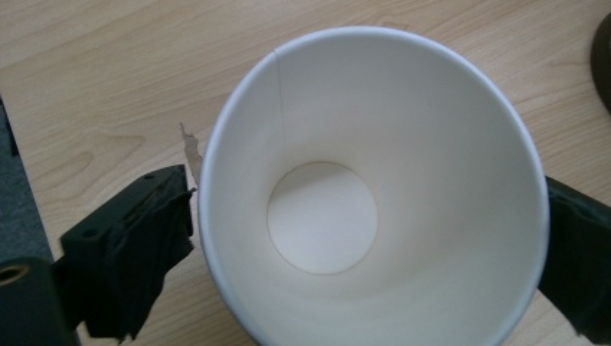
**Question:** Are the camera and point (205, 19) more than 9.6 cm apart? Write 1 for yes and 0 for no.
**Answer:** 1

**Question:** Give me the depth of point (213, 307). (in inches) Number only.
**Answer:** 5.6

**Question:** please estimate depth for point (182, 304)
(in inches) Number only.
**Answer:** 5.5

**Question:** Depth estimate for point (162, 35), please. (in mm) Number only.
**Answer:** 167

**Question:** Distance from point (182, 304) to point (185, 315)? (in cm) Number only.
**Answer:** 0.5

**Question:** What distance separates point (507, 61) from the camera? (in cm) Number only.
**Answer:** 18.0

